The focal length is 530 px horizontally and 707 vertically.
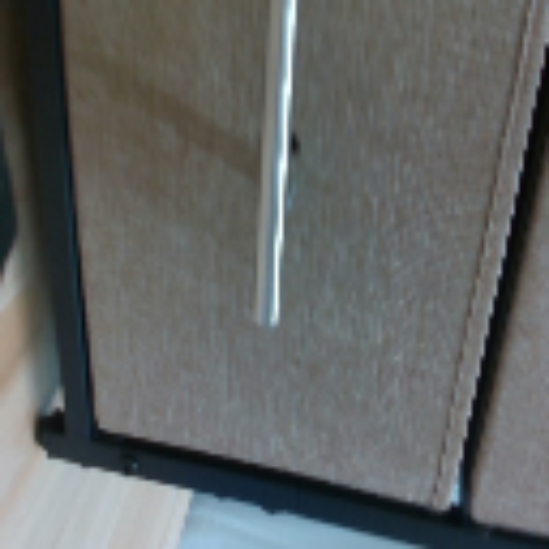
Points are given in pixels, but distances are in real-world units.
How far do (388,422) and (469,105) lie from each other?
117 millimetres

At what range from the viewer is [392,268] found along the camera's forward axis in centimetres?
23.1

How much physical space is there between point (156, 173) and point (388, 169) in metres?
0.099

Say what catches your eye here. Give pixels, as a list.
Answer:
- thin silver handle (272, 173)

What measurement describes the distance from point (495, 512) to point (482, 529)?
0.40 inches

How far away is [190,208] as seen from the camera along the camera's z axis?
23.5 cm

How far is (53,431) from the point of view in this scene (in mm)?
286

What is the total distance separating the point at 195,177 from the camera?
22.9 centimetres

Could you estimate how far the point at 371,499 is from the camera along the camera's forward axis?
27.5cm

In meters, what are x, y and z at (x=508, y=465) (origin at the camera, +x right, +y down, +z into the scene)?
(0.113, 0.070, 0.259)

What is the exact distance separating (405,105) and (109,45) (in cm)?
12.0

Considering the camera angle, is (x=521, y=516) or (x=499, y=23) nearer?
(x=499, y=23)

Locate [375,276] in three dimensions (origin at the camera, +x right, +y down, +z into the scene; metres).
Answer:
(0.044, 0.001, 0.234)

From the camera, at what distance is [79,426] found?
0.282m

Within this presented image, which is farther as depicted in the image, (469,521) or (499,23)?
(469,521)

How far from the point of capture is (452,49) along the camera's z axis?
0.199 m

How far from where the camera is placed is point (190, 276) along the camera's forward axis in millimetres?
246
